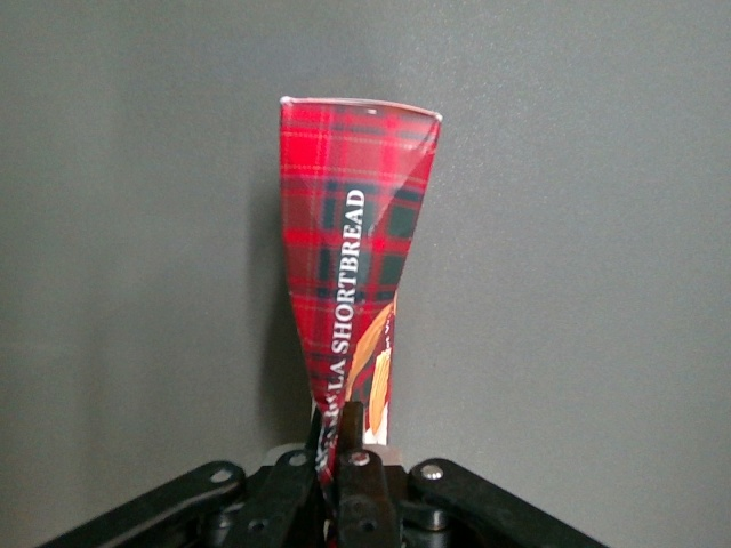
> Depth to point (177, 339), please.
21.8 centimeters
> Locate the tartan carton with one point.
(356, 275)
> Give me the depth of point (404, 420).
22.9 centimeters
